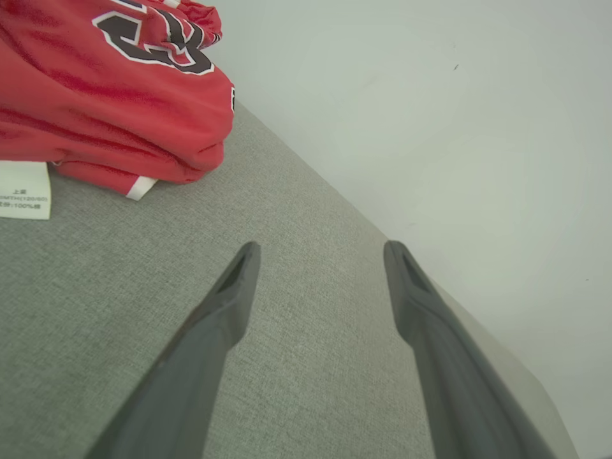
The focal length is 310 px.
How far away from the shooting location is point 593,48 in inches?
18.19

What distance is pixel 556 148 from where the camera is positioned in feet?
1.770

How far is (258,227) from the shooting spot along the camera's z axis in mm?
270

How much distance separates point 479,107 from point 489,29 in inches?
4.56

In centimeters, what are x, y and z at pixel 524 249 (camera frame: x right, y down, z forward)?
(47.6, 4.3, 64.2)

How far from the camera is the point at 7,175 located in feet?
0.535

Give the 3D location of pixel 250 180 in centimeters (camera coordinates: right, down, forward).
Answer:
(-5.3, -4.8, 30.7)

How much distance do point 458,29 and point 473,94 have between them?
10.4 centimetres

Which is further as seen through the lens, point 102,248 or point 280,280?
point 280,280

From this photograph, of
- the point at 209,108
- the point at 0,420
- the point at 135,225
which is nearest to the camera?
the point at 0,420

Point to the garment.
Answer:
(69, 82)

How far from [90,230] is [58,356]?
0.233ft

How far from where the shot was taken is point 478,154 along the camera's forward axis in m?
0.564

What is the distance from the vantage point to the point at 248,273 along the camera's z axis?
96mm

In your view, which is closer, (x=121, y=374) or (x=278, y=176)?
(x=121, y=374)

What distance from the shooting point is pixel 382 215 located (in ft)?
2.127

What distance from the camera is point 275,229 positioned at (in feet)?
0.933

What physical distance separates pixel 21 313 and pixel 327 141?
20.60 inches
